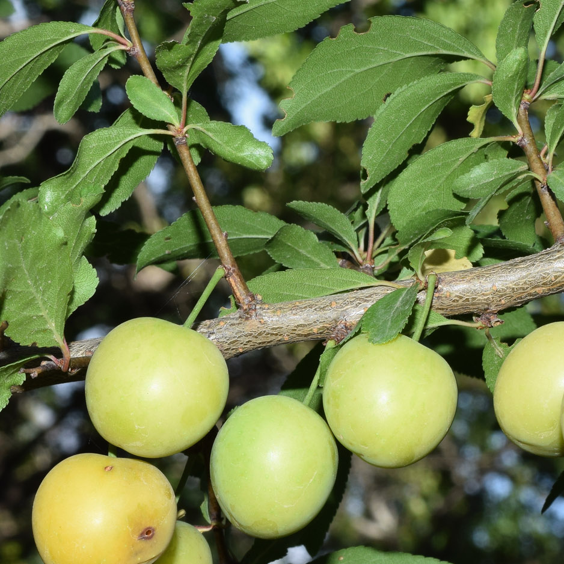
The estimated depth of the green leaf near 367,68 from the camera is 0.28 m.
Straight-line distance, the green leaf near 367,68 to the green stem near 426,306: 0.07 m.
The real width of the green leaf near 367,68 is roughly 0.02 m.
